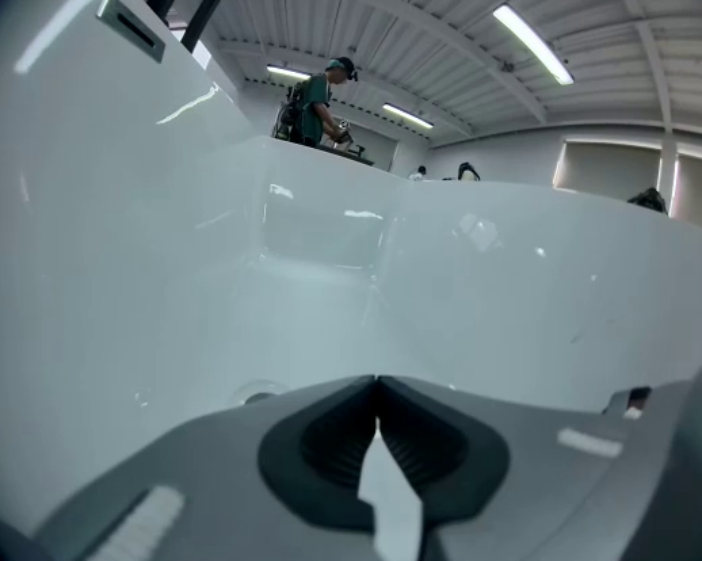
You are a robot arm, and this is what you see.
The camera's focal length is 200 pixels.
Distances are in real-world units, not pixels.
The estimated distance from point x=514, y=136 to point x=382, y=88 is 2.77 m.
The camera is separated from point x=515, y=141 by 2.65 m.
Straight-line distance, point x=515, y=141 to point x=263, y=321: 4.81 m.
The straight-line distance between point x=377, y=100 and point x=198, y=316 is 5.42 m.
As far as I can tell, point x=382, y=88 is 3.06 m from the camera.
